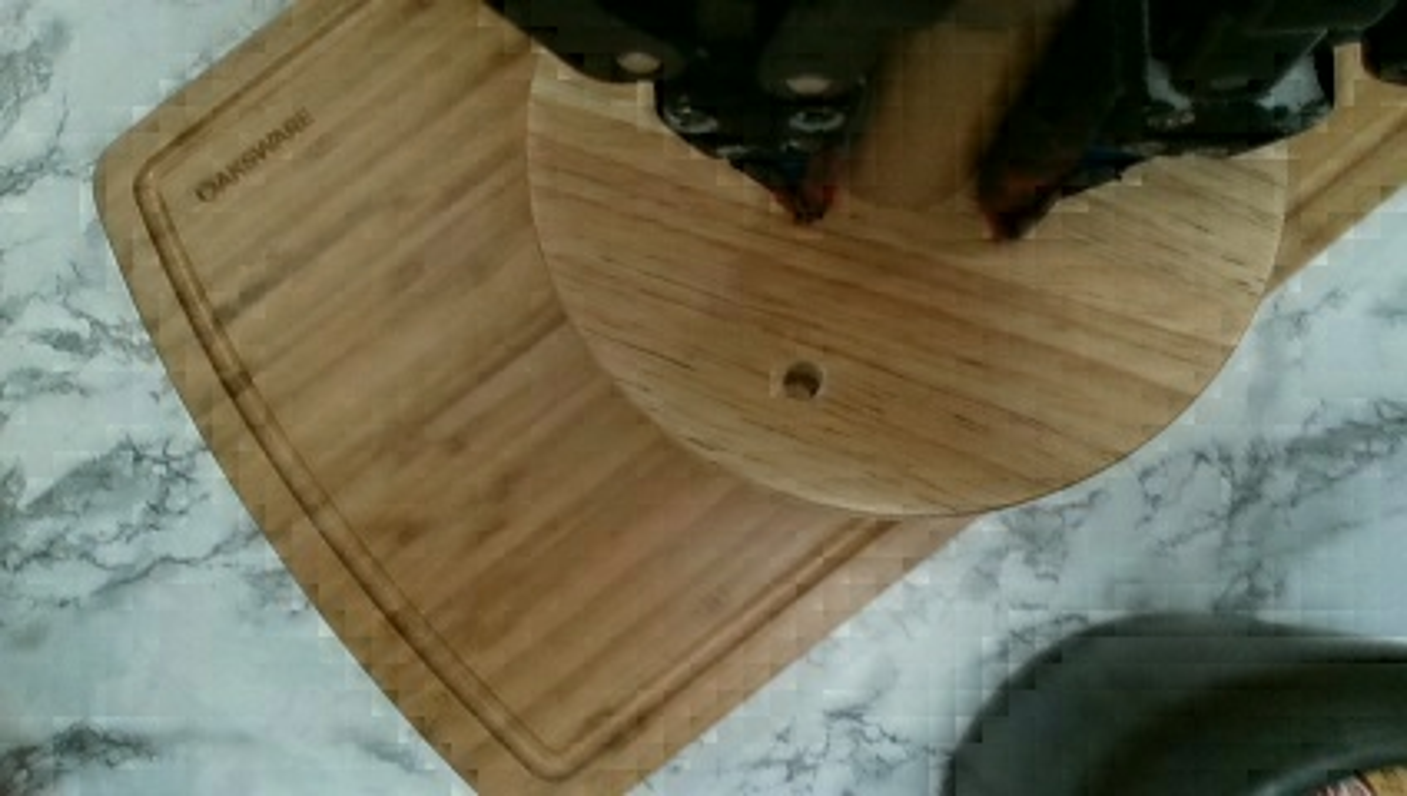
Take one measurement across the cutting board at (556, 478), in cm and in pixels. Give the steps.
Physical span ≈ 29.2 cm
Opposite edges: (196, 83), (750, 691)
Span in the image = √((750 - 196)² + (691 - 83)²) = 823 px
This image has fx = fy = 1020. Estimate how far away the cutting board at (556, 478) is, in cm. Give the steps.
Distance from the camera = focal length × physical span / span in the image = 1020 × 29.2 / 823 = 36.2 cm
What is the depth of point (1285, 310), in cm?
34.2
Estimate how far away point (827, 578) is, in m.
0.325
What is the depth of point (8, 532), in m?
0.370
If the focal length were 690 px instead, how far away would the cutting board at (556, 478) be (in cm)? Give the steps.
Distance from the camera = focal length × physical span / span in the image = 690 × 29.2 / 823 = 24.5 cm
